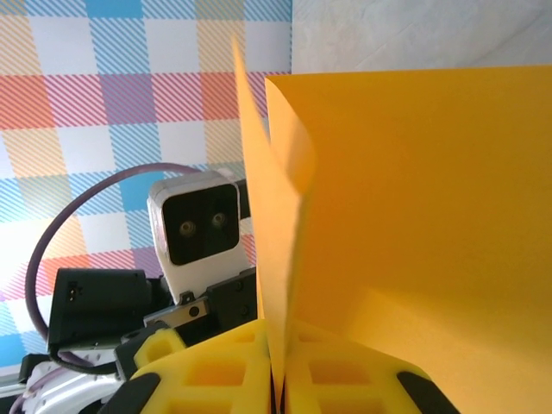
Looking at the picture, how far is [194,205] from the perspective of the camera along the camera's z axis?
0.17 m

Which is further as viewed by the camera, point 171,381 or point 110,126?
point 110,126

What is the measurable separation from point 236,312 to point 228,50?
1.774ft

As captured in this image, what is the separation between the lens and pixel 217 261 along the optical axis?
18.7 centimetres

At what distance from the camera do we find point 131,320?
221mm

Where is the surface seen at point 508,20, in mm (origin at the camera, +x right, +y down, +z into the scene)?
(145, -115, 206)

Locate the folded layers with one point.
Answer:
[414, 215]

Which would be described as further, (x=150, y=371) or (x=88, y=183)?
(x=88, y=183)

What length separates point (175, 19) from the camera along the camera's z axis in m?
0.57

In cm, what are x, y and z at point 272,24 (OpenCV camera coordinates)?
(0.2, -33.2, 60.9)

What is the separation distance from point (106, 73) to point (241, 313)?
21.35 inches

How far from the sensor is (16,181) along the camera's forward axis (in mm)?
585

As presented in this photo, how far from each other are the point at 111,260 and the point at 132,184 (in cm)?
16.2

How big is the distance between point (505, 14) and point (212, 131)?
0.51 metres

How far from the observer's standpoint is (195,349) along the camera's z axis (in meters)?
0.07

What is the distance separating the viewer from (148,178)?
0.64 m

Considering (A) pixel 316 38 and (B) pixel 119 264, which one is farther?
(B) pixel 119 264

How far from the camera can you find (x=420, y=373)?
63 mm
